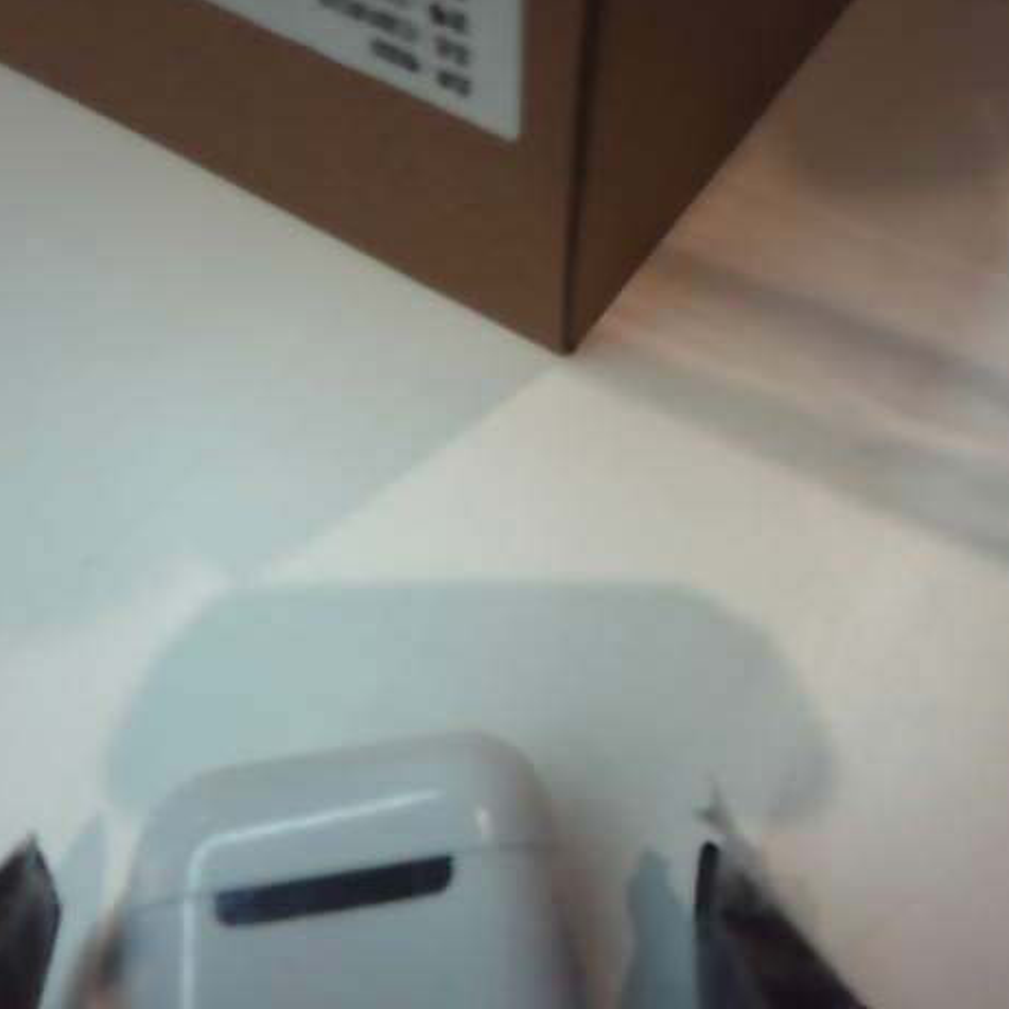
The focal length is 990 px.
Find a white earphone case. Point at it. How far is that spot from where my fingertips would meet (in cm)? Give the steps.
Where the fingertips would meet: pixel (367, 884), depth ≈ 9.5 cm
White earphone case: pixel (349, 878), depth ≈ 11.4 cm
Forward = object depth − fingertip depth = 11.4 − 9.5 = 1.9 cm
Right of the fingertips ≈ -0.4 cm
Down from the fingertips ≈ 0.7 cm
Straight-line distance = √(forward² + right² + down²) = √(1.9² + (-0.4)² + 0.7²) = 2.1 cm
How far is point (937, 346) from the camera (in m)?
0.147
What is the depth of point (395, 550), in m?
0.135
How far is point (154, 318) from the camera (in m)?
0.157
